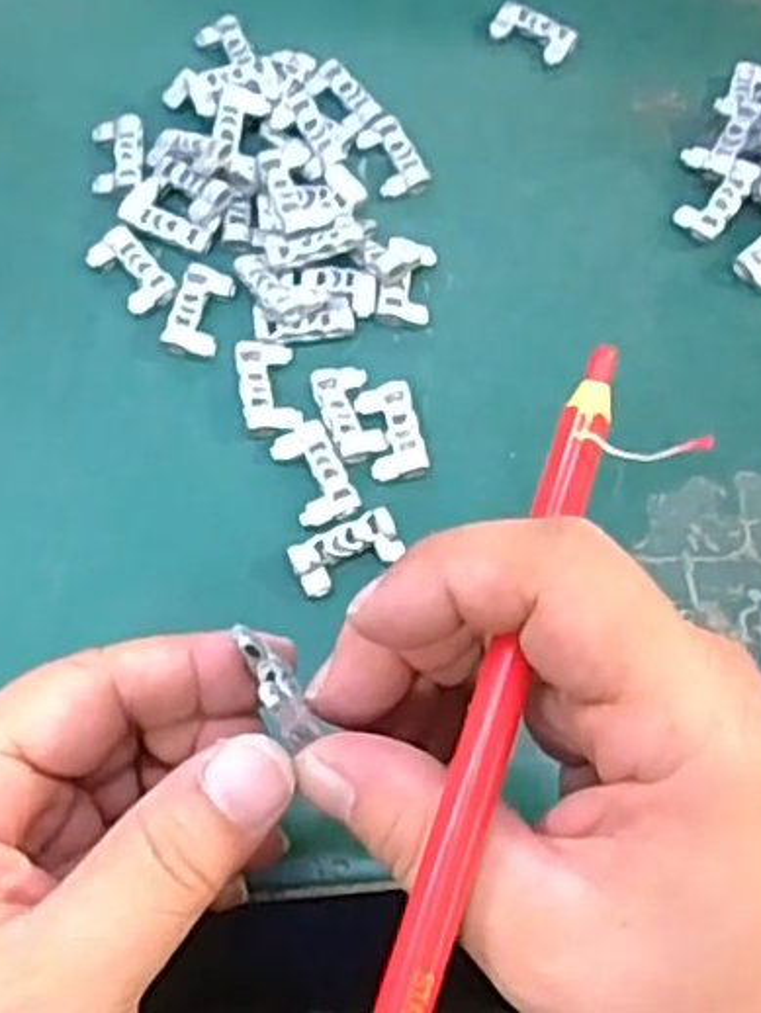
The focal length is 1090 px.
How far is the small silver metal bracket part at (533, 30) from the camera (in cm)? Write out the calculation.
Edge pixels: (493, 15), (572, 52)
True span ≈ 3.2 cm
Span in the image = √((572 - 493)² + (52 - 15)²) = 87 px
Depth = focal length × true span / span in the image = 1090 × 3.2 / 87 = 40.1 cm
